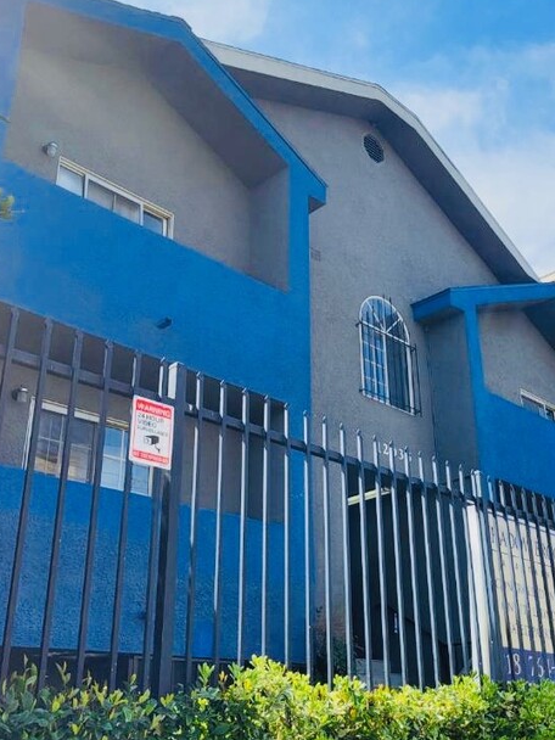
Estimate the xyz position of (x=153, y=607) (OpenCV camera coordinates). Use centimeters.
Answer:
(-54, 105, 359)

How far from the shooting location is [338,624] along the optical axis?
9350 mm

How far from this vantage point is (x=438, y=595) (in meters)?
8.68

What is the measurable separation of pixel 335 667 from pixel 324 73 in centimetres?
899

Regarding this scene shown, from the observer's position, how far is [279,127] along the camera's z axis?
41.8ft

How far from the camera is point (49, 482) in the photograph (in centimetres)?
708

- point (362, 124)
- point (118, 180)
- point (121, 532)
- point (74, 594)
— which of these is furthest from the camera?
point (362, 124)

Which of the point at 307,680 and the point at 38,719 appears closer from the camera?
the point at 38,719

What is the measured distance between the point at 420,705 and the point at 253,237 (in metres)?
7.81

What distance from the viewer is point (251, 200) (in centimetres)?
1138

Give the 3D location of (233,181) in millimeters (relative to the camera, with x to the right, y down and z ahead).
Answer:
(-606, -2584, 11316)

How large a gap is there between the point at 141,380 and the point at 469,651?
436 cm

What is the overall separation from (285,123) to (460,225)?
448cm

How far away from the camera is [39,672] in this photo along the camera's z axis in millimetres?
3203

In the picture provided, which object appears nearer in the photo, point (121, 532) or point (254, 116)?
point (121, 532)

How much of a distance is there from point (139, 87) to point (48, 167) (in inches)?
86.7

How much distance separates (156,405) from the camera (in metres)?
3.94

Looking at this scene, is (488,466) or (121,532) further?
(488,466)

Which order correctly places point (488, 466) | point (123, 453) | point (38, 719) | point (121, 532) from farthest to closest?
point (488, 466) → point (123, 453) → point (121, 532) → point (38, 719)

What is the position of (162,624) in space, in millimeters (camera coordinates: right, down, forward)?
(-521, 1156, 3684)

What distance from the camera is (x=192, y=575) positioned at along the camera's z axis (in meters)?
3.90

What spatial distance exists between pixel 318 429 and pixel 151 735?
7291mm

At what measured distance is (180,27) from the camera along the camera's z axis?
403 inches
